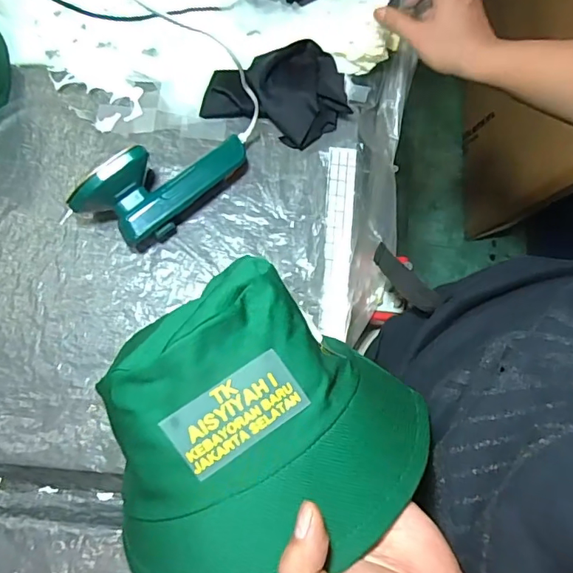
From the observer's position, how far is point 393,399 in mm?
313

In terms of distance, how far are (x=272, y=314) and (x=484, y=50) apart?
38.1 cm

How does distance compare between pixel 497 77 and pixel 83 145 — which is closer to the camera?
pixel 497 77

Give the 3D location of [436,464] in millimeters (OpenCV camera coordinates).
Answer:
(94, 112, 310)

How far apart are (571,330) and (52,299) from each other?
0.487 metres

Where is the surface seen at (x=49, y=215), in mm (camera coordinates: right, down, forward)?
(-267, -81, 556)

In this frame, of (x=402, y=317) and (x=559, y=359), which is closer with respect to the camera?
(x=559, y=359)

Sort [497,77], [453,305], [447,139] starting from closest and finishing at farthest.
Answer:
[453,305] → [497,77] → [447,139]

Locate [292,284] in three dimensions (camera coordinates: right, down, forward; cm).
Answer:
(0.6, -0.2, 54.5)

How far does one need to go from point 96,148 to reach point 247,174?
0.180 metres

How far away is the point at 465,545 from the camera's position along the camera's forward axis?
11.19 inches

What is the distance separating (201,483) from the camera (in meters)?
0.245

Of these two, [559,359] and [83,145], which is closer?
[559,359]

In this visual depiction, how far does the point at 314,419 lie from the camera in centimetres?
26.4

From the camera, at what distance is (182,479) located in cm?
24.6

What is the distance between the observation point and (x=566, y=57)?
435 millimetres

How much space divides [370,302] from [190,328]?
13.10 inches

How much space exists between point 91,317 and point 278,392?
338 millimetres

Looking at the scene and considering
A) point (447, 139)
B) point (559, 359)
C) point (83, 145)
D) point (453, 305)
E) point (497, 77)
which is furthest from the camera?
point (447, 139)

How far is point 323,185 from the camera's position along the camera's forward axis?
0.576 meters

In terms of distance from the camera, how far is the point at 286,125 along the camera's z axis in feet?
1.898

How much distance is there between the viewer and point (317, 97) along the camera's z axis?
573mm

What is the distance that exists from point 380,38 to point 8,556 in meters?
0.679
